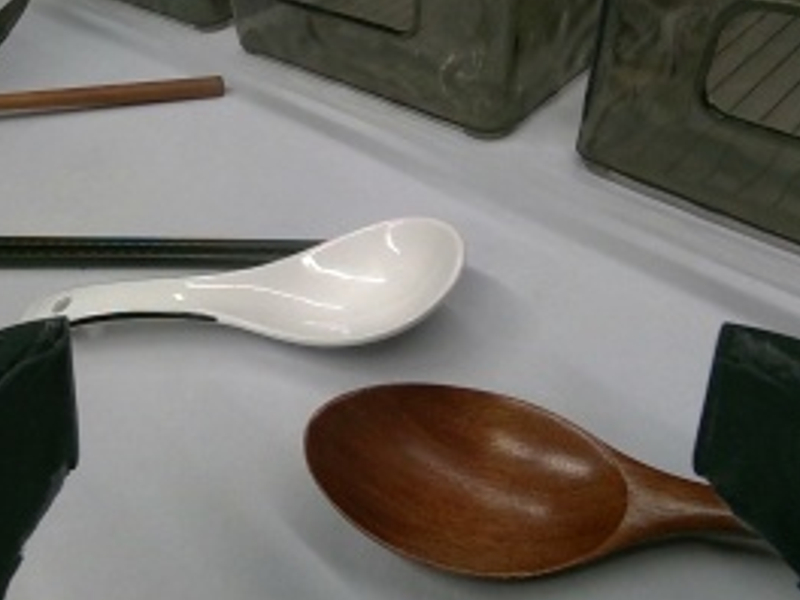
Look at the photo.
The white table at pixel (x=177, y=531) or the white spoon at pixel (x=283, y=283), farther from camera?
[1] the white table [2] the white spoon
Answer: 2
Estimate the camera's range to the wooden spoon at pixel (x=480, y=480).
[1] 136 millimeters [2] 279 millimeters
Answer: 1
Compute the real length of the wooden spoon at pixel (x=480, y=480).
[1] 108 millimeters [2] 76 millimeters [3] 53 millimeters
Answer: 2
What's the wooden spoon at pixel (x=480, y=480)'s width?
[1] 36 millimeters [2] 76 millimeters
Answer: 1
Give an estimate of the distance between the white table and the wooden spoon at pixel (x=480, y=480).
[1] 28 millimeters [2] 68 millimeters [3] 44 millimeters
Answer: 2
